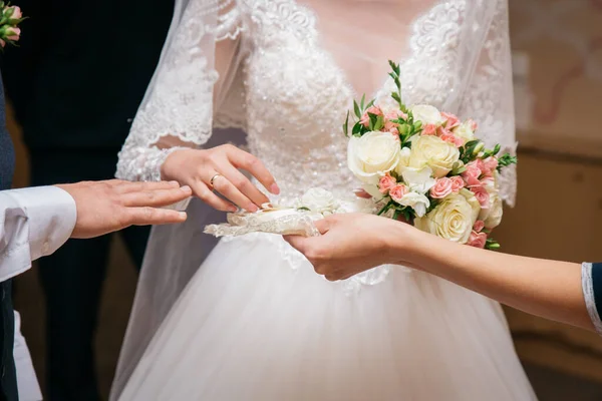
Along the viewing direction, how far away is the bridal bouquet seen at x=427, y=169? 1545 millimeters
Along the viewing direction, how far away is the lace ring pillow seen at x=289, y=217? 1558 millimeters
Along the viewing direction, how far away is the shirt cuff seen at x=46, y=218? 1461 millimeters
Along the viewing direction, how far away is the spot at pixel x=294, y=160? 1828 millimeters
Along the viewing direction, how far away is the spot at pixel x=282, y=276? 1768 millimeters
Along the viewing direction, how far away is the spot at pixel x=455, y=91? 1812 millimeters
